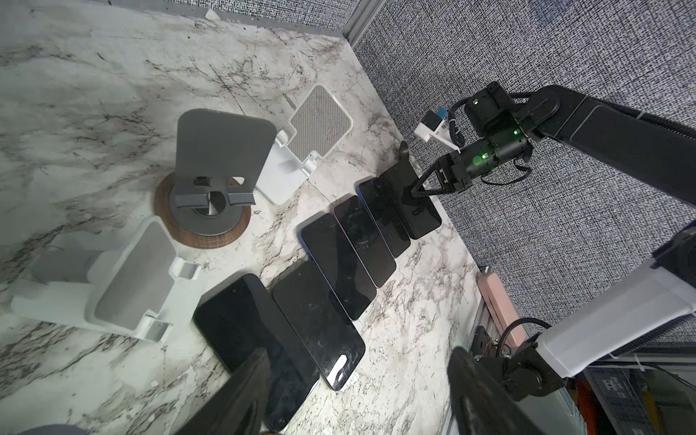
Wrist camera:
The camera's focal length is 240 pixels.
Q: How far left/right, up/down and in/out from the fingertips is the white block phone stand seen at (322, 123)?
A: 4.1 cm to the left / 5.5 cm up / 27.3 cm forward.
